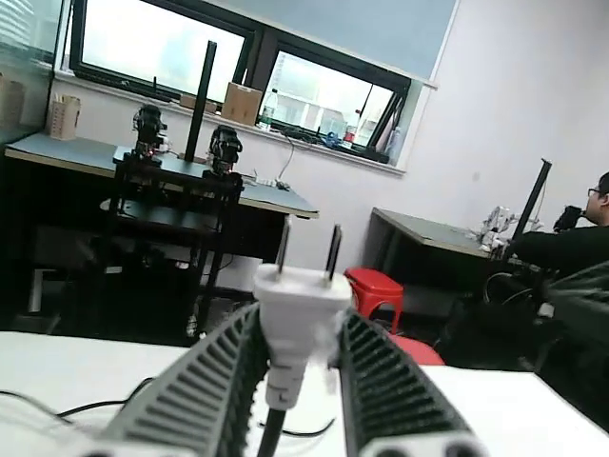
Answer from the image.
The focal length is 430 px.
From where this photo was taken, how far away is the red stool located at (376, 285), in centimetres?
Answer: approximately 210.4 centimetres
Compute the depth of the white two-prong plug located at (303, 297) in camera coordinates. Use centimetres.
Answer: approximately 11.2 centimetres
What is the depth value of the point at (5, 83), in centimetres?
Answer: approximately 133.8 centimetres
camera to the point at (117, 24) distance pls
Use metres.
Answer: approximately 2.002 metres
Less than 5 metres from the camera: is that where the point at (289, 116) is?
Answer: yes
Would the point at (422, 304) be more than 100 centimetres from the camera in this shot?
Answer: yes
